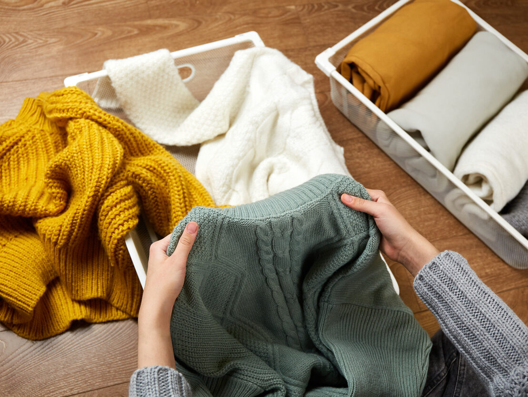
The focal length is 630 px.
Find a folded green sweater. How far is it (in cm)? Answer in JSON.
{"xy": [294, 301], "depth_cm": 84.2}
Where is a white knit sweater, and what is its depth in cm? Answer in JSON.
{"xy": [233, 120], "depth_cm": 109.2}
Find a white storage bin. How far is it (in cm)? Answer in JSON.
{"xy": [198, 84], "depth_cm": 114.2}
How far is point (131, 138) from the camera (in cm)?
94.7
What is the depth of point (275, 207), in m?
0.78
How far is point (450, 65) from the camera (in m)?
1.15
